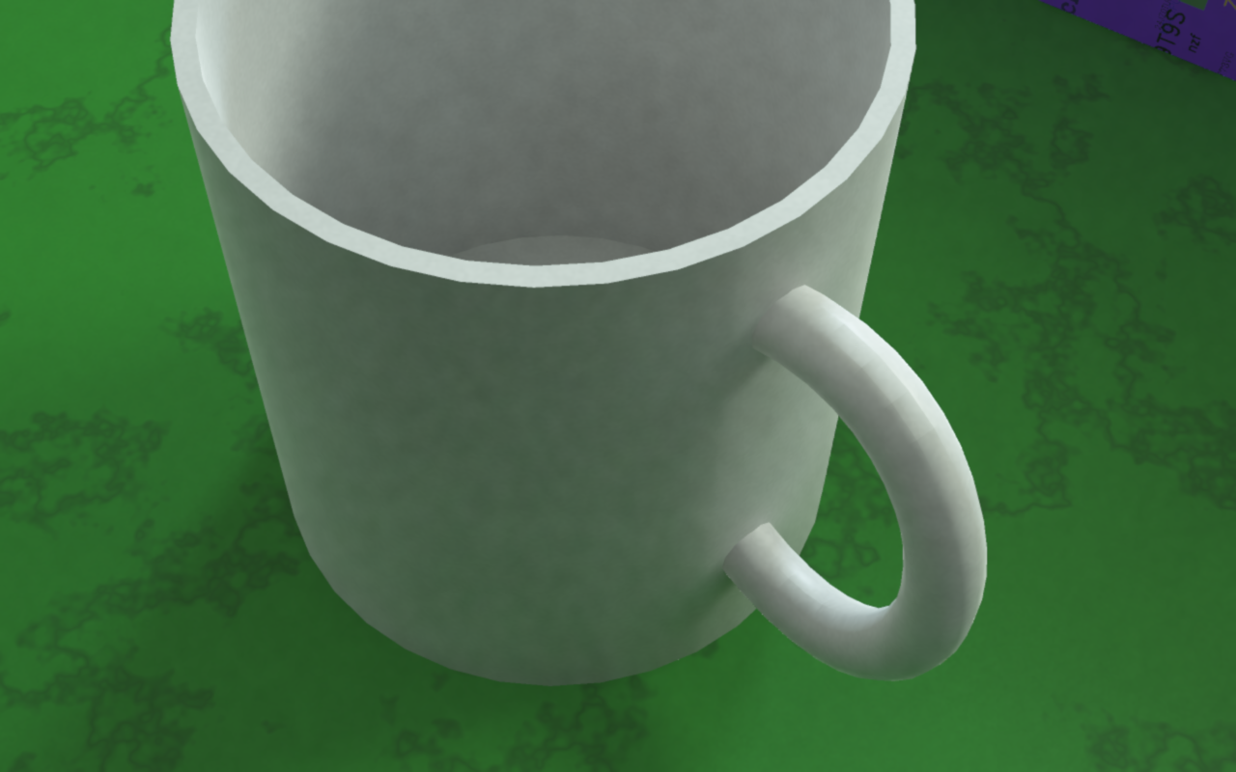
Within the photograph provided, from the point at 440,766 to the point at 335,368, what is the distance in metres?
0.076

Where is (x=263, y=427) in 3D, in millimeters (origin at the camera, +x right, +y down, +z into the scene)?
(-61, 7, 290)

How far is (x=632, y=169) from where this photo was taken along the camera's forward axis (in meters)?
0.293

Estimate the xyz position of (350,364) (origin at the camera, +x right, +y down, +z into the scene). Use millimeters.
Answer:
(-32, -3, 204)

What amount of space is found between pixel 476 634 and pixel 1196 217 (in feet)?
0.536

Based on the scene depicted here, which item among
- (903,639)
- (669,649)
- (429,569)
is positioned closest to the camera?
(903,639)

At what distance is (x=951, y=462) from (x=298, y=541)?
0.124 metres

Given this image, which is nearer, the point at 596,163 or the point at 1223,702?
the point at 1223,702

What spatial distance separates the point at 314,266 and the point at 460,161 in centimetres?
10.1

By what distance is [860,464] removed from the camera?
11.30 inches

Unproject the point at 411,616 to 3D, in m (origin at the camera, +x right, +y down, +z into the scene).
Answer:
(-0.031, 0.035, 0.254)

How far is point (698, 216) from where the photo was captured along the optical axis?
11.61 inches

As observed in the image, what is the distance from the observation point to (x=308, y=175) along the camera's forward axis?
0.861 feet

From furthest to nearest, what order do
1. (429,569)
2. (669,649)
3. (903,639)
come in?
(669,649), (429,569), (903,639)

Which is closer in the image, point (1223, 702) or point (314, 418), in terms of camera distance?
point (314, 418)

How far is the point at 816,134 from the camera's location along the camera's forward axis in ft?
0.828

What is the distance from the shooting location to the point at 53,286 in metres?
0.307

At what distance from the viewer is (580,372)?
7.71 inches

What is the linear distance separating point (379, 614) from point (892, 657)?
0.084m

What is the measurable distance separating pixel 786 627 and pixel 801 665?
26mm

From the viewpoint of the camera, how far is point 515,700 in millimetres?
261

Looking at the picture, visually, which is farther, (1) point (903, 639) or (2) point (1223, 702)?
(2) point (1223, 702)

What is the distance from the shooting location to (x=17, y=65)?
34.0 centimetres
